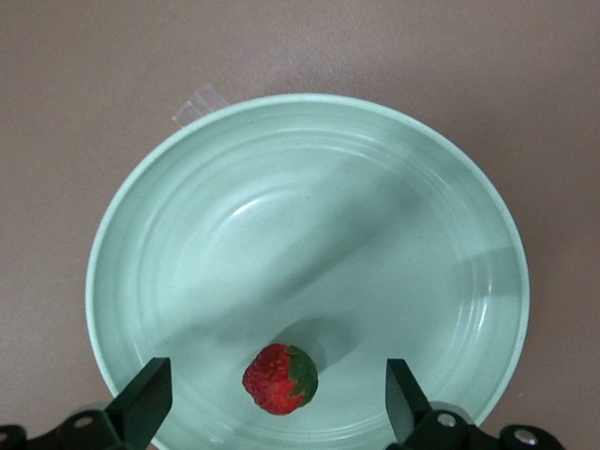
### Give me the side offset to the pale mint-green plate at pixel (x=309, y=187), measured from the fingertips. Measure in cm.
right by 1.4 cm

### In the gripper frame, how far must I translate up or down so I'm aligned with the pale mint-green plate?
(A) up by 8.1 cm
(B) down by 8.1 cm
A

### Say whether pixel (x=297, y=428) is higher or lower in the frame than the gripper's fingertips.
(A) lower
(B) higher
A

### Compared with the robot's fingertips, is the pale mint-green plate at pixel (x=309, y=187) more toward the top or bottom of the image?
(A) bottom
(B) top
B

